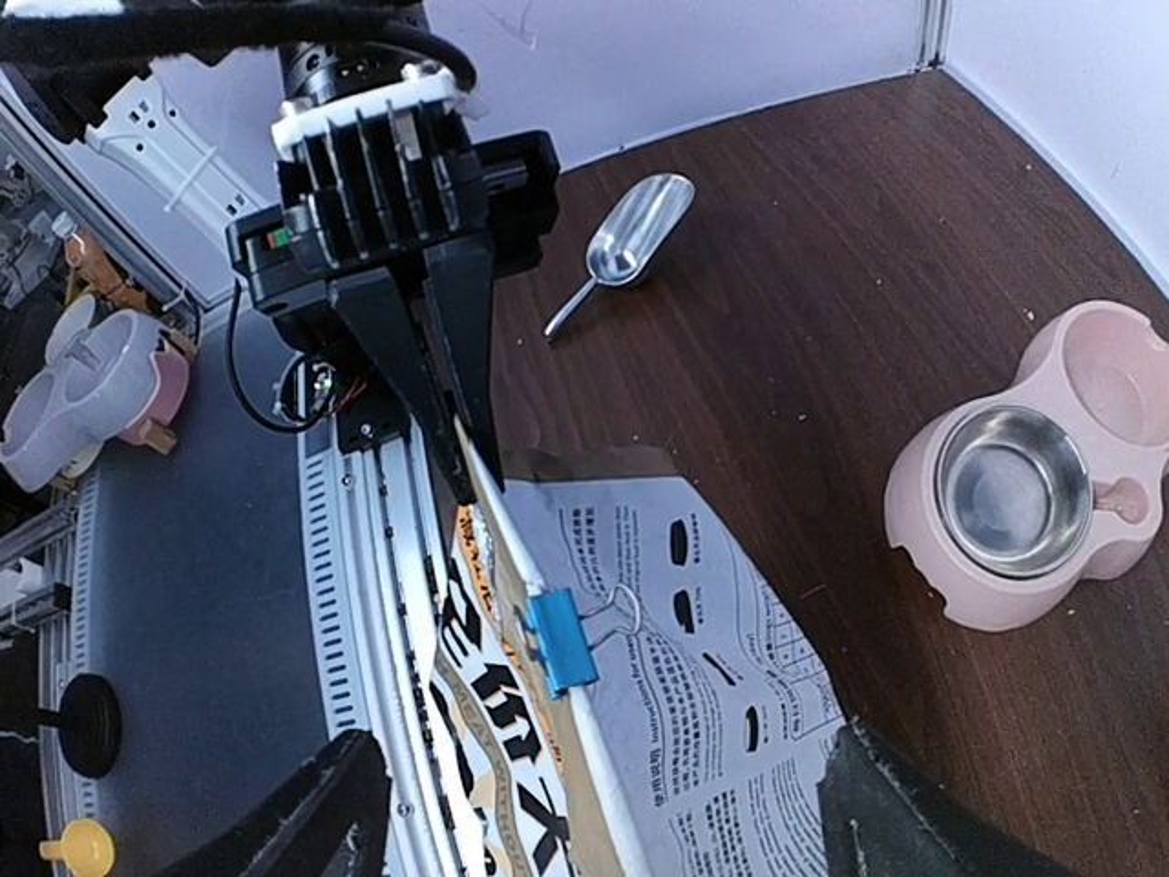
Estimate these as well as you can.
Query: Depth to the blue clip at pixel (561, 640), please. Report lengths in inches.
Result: That's 5.7 inches.
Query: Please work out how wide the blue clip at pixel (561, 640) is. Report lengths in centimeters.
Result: I'd put it at 1.2 centimeters.
